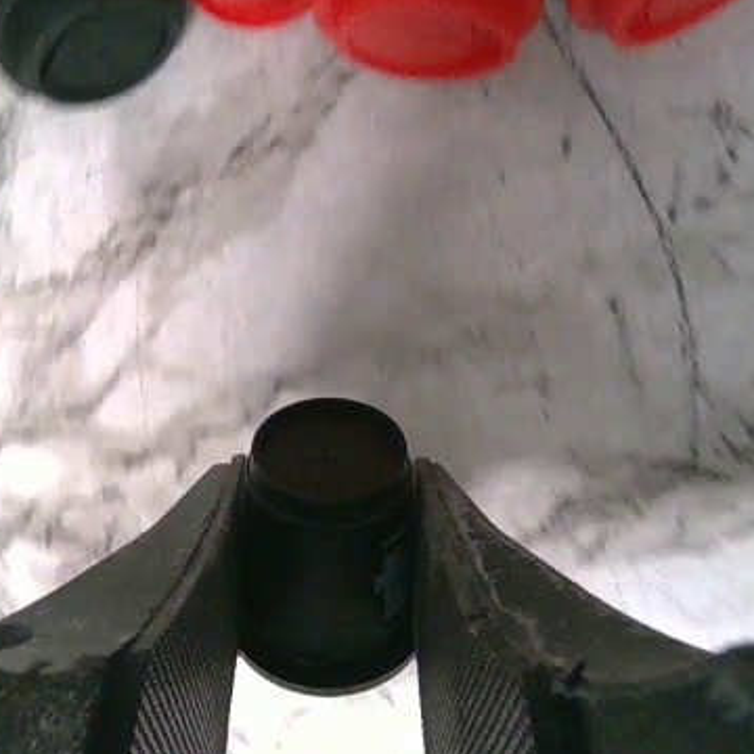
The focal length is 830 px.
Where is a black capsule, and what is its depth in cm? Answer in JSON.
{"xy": [329, 486], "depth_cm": 12.1}
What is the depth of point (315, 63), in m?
0.157
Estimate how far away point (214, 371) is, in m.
0.175
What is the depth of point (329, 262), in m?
0.163
